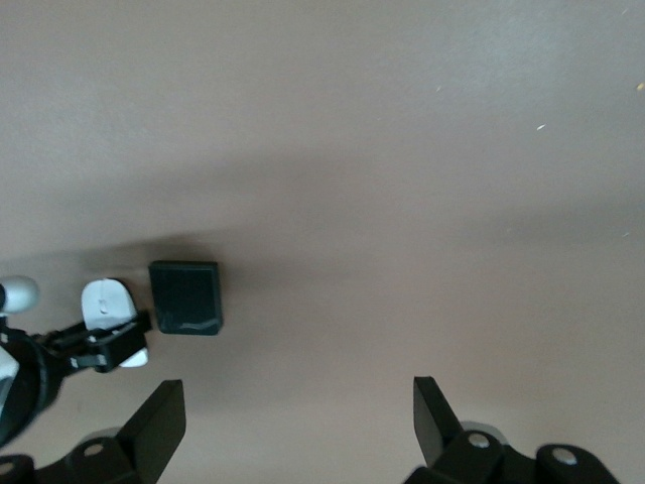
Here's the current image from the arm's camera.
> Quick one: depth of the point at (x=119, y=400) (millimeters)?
Maybe 496 millimeters.
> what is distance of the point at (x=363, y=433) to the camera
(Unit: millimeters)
Close to 476 millimeters.
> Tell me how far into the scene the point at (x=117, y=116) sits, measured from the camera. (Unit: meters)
Estimated at 0.379 meters.
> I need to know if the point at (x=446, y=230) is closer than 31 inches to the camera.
Yes.
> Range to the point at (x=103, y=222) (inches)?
16.4 inches from the camera.
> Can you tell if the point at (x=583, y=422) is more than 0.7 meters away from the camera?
No.
